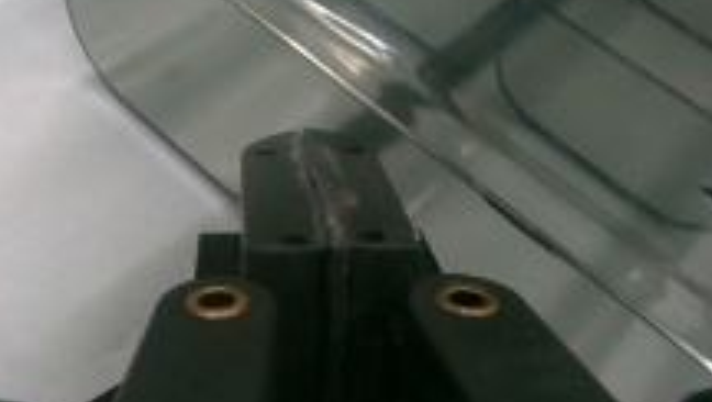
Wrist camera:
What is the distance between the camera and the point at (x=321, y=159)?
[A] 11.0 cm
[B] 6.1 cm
A
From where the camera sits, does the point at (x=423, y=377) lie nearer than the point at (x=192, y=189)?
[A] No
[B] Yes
B
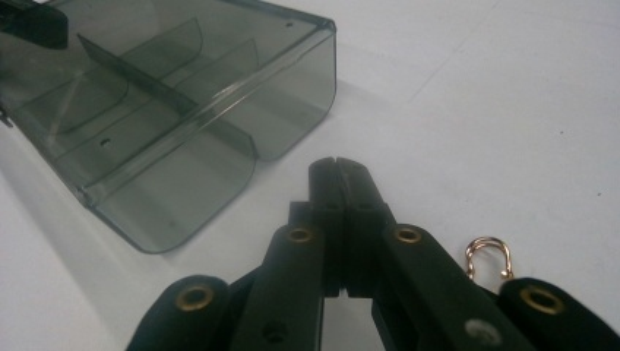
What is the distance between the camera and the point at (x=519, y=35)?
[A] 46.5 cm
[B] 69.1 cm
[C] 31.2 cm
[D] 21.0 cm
D
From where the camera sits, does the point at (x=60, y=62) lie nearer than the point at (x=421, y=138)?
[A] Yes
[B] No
B
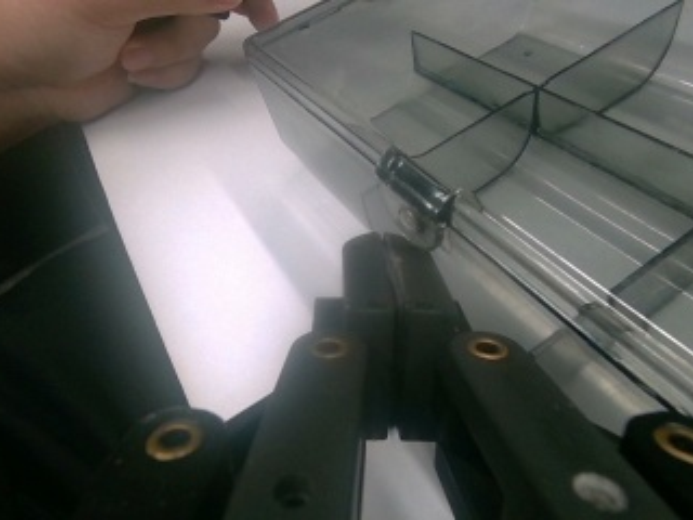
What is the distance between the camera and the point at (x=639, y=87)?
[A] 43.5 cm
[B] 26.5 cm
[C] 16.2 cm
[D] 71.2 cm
C
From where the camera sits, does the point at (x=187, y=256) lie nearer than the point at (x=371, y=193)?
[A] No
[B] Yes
A
